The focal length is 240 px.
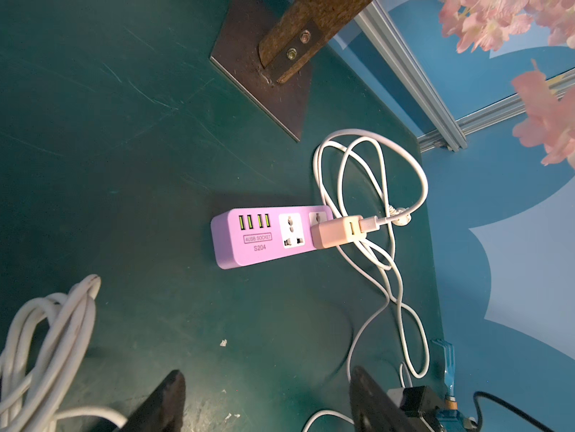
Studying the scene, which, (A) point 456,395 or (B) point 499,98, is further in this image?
(B) point 499,98

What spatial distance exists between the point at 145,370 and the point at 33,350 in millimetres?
67

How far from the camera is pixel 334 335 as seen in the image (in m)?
0.315

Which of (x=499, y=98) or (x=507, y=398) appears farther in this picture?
(x=499, y=98)

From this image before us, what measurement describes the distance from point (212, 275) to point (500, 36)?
39.3cm

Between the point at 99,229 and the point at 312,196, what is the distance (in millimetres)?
246

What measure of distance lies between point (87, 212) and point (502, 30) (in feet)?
1.456

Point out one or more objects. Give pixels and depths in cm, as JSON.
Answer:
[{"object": "purple power strip", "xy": [263, 239], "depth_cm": 22.5}, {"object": "pink adapter", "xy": [334, 232], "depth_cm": 25.2}]

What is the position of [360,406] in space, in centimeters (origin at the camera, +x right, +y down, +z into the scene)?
(2.4, 5.9, 7.8)

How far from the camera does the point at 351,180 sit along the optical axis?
422 mm

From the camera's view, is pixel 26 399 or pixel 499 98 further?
pixel 499 98

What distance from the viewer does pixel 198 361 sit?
0.189 m

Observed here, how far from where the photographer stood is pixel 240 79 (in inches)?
11.05

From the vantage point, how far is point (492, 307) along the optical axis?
0.588 meters

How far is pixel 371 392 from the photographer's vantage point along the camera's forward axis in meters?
0.076

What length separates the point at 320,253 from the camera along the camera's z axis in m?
0.327

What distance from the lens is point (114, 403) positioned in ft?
0.473

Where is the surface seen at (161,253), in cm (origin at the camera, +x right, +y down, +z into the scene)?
(-10.2, 2.9, 18.6)
